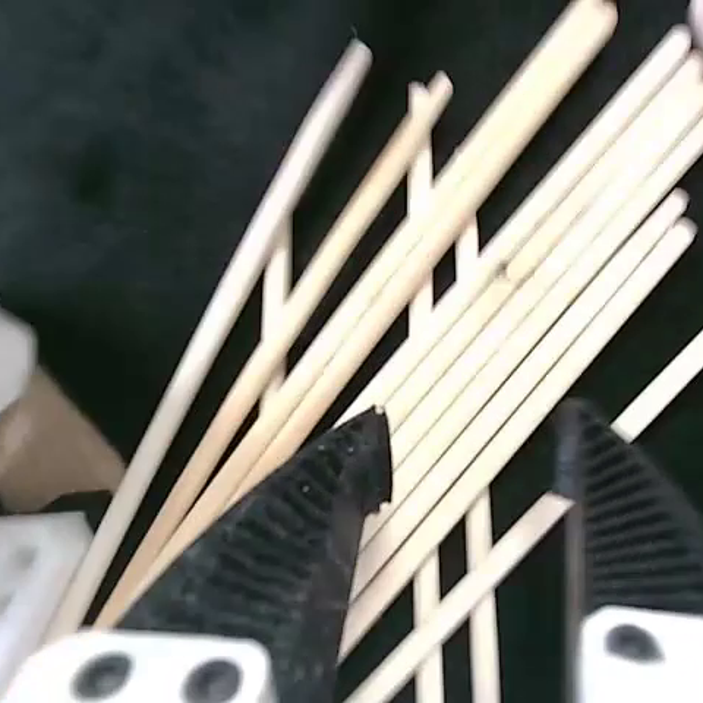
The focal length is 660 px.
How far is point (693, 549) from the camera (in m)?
0.092
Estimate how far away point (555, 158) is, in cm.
16.4
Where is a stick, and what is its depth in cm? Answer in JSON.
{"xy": [324, 117], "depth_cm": 17.1}
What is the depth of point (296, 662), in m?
0.081
